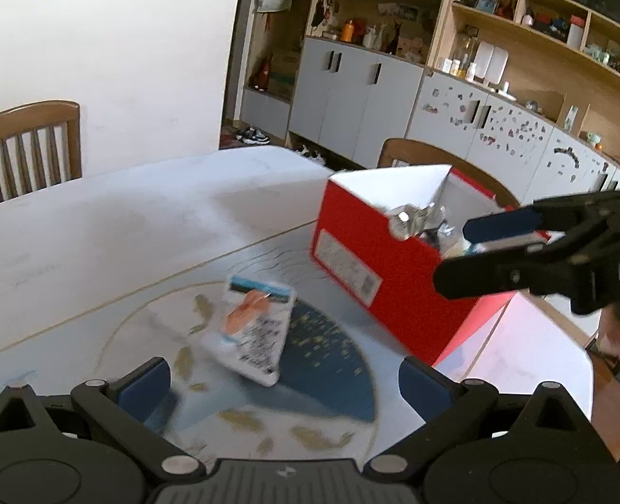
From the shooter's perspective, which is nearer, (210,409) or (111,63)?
(210,409)

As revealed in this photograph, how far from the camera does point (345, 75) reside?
2.298 meters

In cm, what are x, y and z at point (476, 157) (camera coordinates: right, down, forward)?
(98.3, -55.9, 187.0)

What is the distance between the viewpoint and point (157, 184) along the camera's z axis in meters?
0.517

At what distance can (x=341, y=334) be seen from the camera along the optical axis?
0.353 metres

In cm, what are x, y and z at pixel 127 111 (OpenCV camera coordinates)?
(-63.2, -50.6, 106.2)

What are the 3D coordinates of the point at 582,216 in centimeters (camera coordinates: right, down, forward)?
(17.8, -2.6, 18.0)

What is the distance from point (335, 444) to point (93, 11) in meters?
1.240

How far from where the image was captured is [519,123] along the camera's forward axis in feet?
5.324

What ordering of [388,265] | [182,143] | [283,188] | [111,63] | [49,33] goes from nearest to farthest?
[388,265], [283,188], [49,33], [111,63], [182,143]

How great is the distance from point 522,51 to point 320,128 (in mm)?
1603

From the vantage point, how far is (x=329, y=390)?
0.292 m

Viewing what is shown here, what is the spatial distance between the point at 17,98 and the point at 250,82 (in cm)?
251.6

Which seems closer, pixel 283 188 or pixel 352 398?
pixel 352 398

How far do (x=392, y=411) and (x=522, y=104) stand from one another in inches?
88.32

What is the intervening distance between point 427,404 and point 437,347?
0.246 meters

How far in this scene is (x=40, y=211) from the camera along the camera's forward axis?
1.308 feet

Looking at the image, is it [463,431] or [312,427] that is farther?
[312,427]

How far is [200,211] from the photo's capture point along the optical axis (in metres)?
0.479

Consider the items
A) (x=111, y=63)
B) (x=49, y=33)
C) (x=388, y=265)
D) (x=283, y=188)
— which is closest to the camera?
(x=388, y=265)

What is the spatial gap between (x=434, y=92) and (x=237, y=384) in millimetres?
2134

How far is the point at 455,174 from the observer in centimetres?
56.2

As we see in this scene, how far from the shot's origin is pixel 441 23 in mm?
1727
